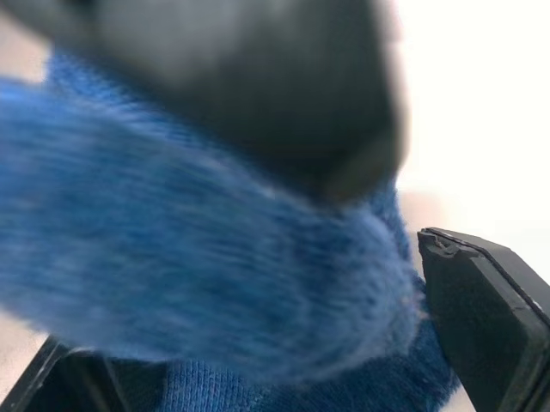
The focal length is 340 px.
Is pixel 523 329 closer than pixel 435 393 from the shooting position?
Yes

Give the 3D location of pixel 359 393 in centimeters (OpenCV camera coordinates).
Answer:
(2.1, 4.5, 8.0)

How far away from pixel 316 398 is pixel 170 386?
1.36 inches

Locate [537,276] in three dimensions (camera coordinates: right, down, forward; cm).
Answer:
(5.2, 1.4, 6.6)

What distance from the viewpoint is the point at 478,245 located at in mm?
75

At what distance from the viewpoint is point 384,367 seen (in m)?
0.08

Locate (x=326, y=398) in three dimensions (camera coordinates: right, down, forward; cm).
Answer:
(1.3, 4.6, 8.0)

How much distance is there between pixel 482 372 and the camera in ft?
0.22

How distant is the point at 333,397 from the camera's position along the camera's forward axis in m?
0.08

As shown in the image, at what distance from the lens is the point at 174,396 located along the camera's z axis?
0.260 ft

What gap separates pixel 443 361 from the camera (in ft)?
0.27

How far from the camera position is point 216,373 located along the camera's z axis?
0.08m

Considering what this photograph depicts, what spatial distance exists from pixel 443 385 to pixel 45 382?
85mm

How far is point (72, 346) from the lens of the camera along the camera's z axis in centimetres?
6.9

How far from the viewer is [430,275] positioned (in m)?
0.09

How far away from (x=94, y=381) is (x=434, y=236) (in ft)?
0.27

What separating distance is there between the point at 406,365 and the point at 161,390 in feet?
0.19
